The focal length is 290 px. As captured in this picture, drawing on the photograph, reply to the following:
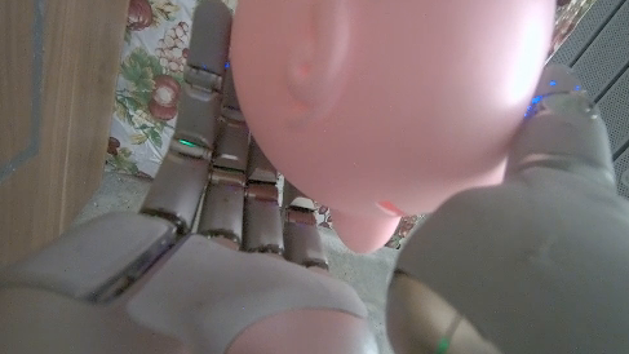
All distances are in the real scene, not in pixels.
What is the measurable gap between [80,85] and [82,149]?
122 mm

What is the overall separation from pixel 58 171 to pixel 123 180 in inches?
10.21

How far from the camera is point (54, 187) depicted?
17.43 inches

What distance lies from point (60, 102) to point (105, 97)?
159 millimetres

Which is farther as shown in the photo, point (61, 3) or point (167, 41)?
point (167, 41)

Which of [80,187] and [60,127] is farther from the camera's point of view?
[80,187]

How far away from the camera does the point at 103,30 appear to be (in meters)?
0.446

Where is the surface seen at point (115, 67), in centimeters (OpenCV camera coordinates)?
(-37.0, -18.7, 54.0)

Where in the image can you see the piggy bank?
[397, 63]

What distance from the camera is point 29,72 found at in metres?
0.307

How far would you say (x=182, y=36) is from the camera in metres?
0.558

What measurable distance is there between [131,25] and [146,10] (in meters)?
0.039

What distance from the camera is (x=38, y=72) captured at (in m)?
0.323

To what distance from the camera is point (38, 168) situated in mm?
381

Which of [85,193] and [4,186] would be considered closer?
[4,186]

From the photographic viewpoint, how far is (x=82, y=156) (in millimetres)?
506

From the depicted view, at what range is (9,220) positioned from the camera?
1.160 ft

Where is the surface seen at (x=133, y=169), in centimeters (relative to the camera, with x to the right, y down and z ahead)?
(-42.9, -1.5, 68.3)
